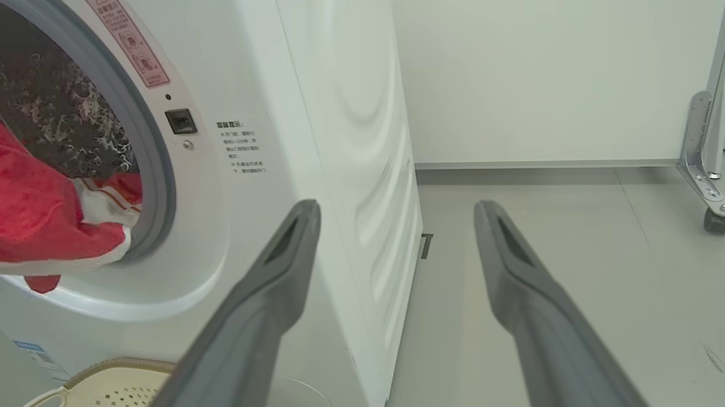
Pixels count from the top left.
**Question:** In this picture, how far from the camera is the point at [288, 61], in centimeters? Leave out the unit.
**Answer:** 32.4

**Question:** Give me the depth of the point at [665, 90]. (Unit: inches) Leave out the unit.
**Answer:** 32.1

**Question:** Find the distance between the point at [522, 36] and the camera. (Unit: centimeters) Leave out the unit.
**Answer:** 83.4

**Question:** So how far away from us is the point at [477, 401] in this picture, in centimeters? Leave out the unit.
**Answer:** 58.6

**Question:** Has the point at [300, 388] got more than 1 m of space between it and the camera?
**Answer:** no

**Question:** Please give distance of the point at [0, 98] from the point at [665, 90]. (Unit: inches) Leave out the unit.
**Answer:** 45.9

